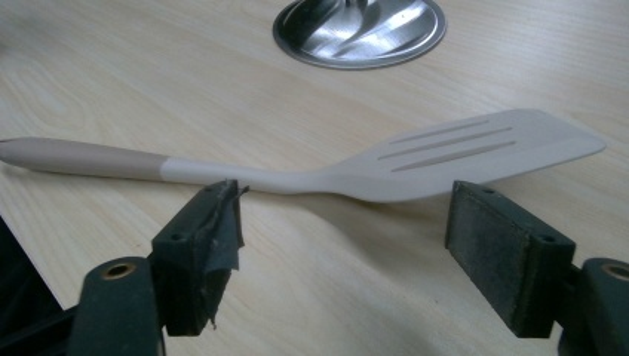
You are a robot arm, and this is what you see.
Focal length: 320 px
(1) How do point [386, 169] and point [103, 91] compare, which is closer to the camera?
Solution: point [386, 169]
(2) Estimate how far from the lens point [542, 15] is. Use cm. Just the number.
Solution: 26.4
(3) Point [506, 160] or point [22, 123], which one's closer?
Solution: point [506, 160]
